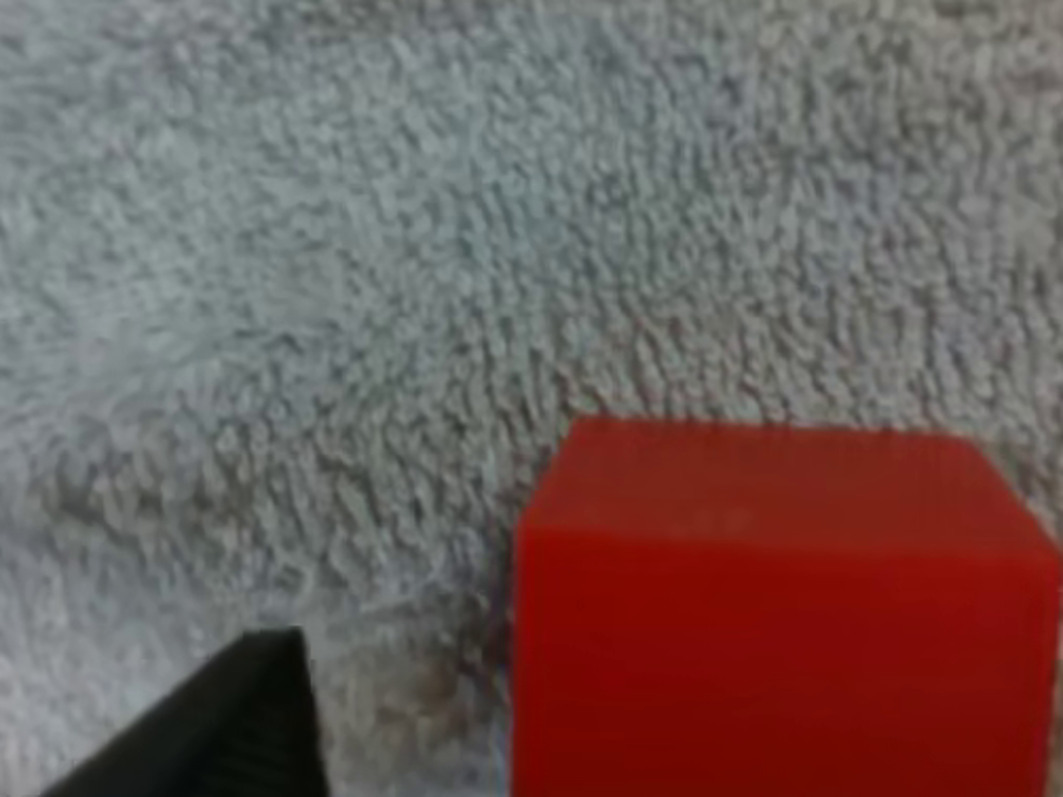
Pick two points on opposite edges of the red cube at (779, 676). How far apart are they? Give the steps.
Actual span ~ 4.0 cm
Opposite edges: (514, 674), (1051, 680)
Apparent span = sqrt((1051 - 514)**2 + (680 - 674)**2) = 537 px
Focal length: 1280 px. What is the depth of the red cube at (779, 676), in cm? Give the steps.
Distance from the camera = focal length * actual span / apparent span = 1280 * 4.0 / 537 = 9.5 cm
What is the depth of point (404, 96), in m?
0.127
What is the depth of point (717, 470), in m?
0.111
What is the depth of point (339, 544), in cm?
13.6
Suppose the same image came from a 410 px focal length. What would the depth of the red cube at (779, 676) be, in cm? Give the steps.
Distance from the camera = focal length * actual span / apparent span = 410 * 4.0 / 537 = 3.1 cm
